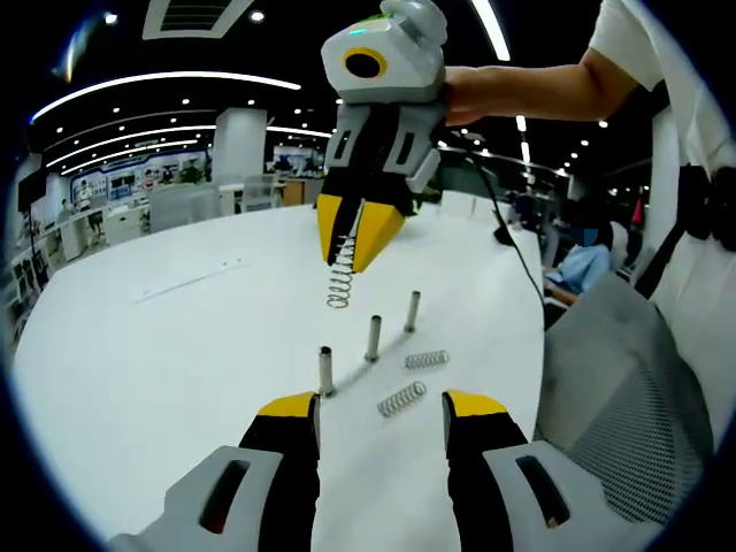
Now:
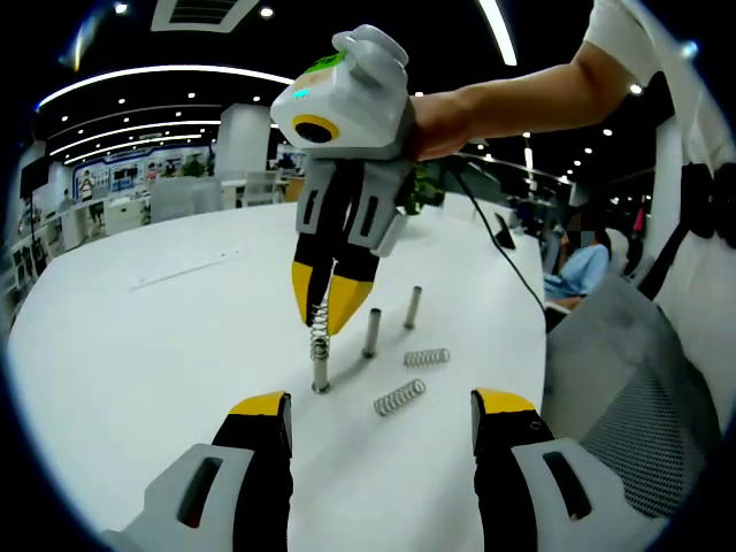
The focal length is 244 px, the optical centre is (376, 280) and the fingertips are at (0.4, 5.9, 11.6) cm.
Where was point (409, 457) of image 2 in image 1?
[412, 455]
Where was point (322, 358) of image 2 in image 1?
[328, 363]
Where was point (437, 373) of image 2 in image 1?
[437, 374]
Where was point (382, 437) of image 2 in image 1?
[385, 439]
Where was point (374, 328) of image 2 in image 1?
[376, 333]
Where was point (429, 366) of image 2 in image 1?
[429, 368]
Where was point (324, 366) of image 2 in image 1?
[330, 371]
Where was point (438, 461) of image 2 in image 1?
[438, 462]
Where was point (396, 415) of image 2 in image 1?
[399, 416]
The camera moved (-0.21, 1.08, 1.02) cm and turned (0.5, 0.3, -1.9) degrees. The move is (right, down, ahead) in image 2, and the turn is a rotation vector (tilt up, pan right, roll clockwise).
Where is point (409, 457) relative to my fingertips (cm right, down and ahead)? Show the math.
In image 1: (412, 455)
Lens distortion: too large to triangulate
Estimated depth ≈ 15.6 cm
Right of the camera ≈ 2.6 cm
Down from the camera ≈ 14.0 cm
From the fingertips = (right, down, depth) - fingertips = (2.6, 14.0, 15.6) - (0.4, 5.9, 11.6) = (2.2, 8.1, 4.0) cm
Is that point where the fingertips would close? no
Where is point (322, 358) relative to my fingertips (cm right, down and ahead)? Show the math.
In image 1: (328, 363)
Lens distortion: small
With the camera's turn undone = (328, 363) rotated by (-0.5, -0.3, 1.9) degrees = (324, 364)
Disparity in y = 364 - 358 = 6 px, too small to triangulate
Estimated depth ≈ 18.7 cm
Right of the camera ≈ -4.4 cm
Down from the camera ≈ 6.3 cm
From the fingertips = (right, down, depth) - fingertips = (-4.4, 6.3, 18.7) - (0.4, 5.9, 11.6) = (-4.8, 0.4, 7.1) cm
Is that point where the fingertips would close? no
